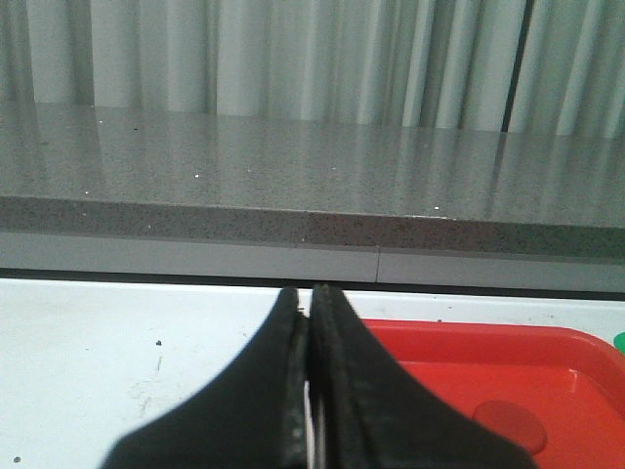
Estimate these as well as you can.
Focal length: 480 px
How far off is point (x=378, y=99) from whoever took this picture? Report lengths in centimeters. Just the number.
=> 102.9
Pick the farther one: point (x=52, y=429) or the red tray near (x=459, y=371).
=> red tray near (x=459, y=371)
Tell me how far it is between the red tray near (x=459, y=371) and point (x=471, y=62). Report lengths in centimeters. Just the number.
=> 79.2
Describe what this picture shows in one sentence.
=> Your dark, blurry gripper is in the foreground over a white surface with a shallow red tray on the right, and behind it are a speckled grey slab and a pale, vertically pleated backdrop.
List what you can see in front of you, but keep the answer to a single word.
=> Tray
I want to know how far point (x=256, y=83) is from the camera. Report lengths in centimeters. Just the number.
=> 102.7
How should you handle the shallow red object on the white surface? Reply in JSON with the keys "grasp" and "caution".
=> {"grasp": "pinch the raised rim from above", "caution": "keep it level while lifting and avoid pressing down on its base"}
